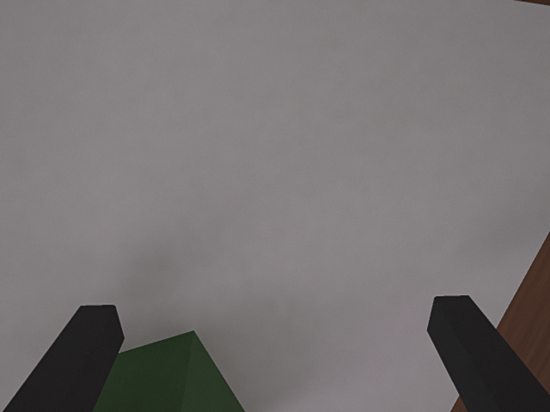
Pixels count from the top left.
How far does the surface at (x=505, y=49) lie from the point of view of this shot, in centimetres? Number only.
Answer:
7.4
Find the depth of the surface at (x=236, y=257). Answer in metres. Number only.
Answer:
0.093
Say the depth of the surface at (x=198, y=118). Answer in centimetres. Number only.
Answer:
7.6
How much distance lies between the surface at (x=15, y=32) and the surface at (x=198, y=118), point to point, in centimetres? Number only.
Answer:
3.5
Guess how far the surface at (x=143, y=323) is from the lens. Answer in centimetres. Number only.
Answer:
10.1
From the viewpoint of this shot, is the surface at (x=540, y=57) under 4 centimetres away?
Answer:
No
